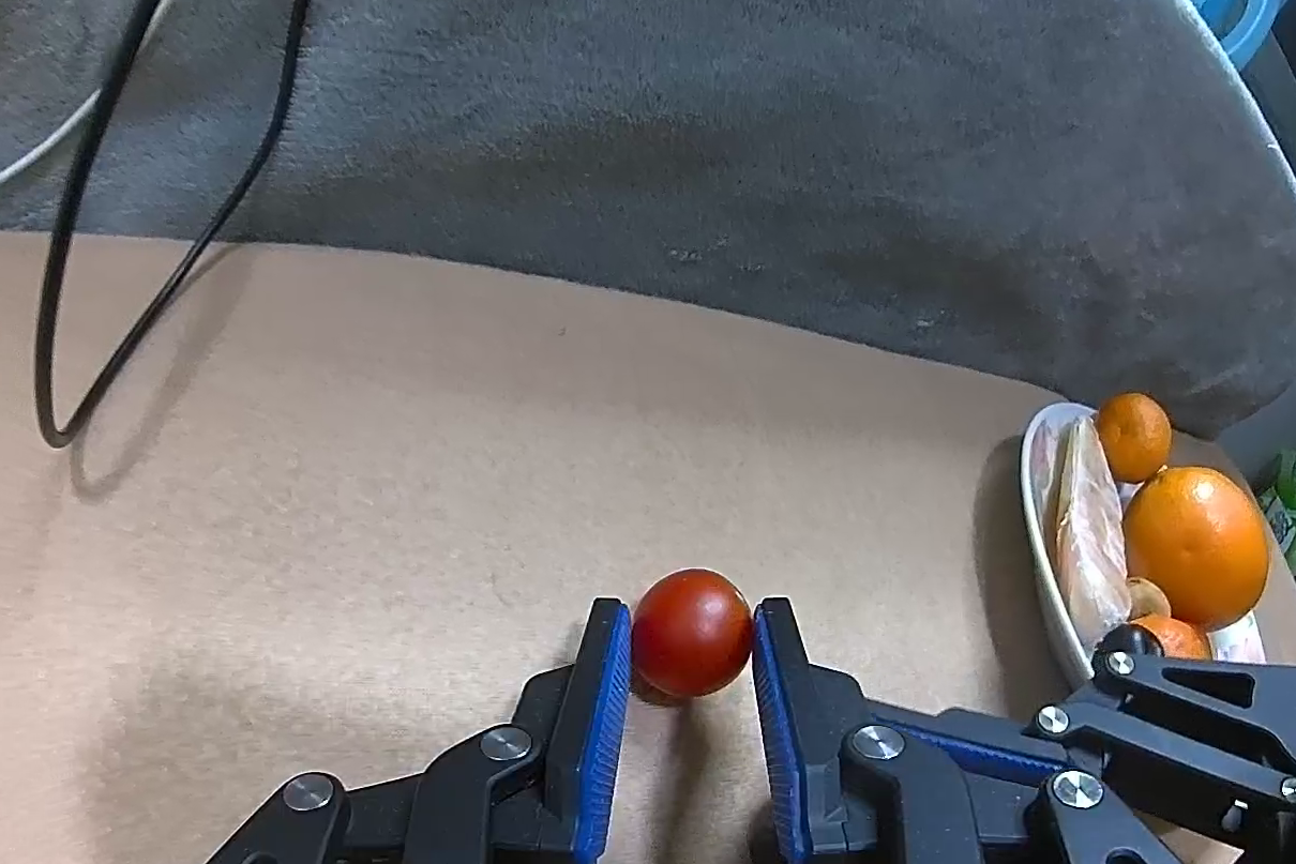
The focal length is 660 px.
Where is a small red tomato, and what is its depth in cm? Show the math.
Location: (692, 634)
Edge pixels: (692, 569), (692, 699)
Size in pixels = 699 - 569 = 130 px
True size ≈ 2.6 cm
Depth = focal length × true size / size in pixels = 660 × 2.6 / 130 = 13.2 cm
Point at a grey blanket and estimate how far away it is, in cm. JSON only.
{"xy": [706, 59], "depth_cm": 14.3}
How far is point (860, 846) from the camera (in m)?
0.066
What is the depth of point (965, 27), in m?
0.141
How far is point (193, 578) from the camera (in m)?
0.098
